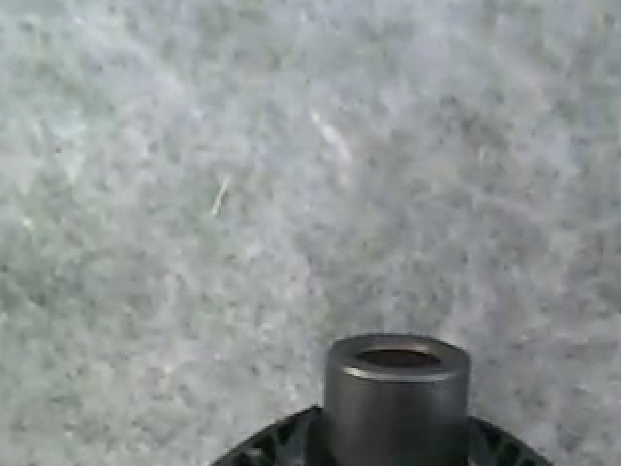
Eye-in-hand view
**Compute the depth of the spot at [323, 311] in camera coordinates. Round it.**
14 centimeters.

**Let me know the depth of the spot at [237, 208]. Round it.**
Looks like 14 centimeters.

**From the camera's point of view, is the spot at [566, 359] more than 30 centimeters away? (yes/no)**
No

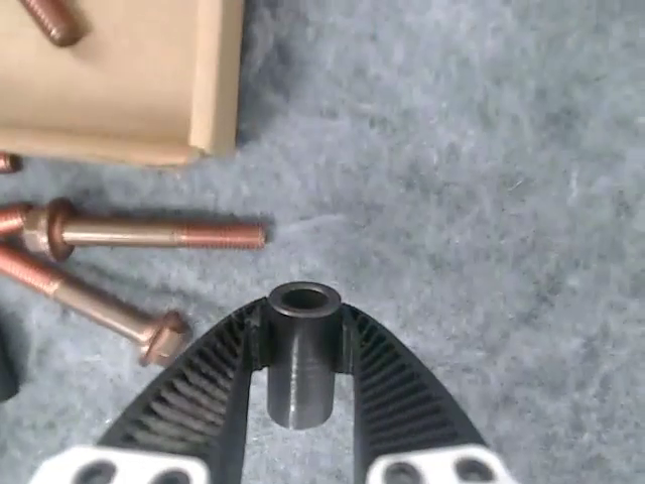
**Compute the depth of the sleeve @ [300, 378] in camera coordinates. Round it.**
11 centimeters.

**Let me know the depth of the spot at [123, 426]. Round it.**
Looks like 8 centimeters.

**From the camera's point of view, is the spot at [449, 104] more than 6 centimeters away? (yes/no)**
Yes

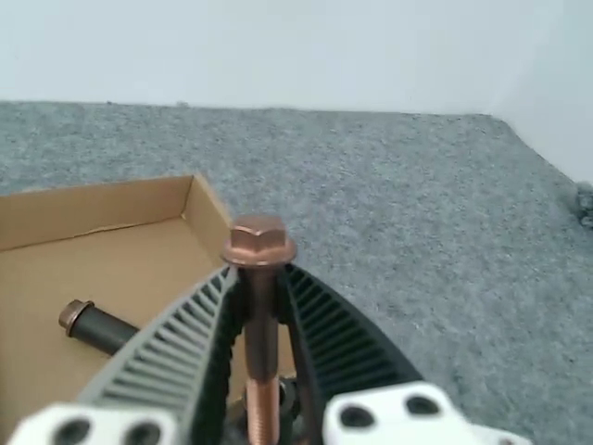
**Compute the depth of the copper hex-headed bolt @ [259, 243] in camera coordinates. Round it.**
11 centimeters.

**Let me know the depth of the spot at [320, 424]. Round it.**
Looks like 7 centimeters.

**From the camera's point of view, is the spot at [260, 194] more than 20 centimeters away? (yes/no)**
Yes

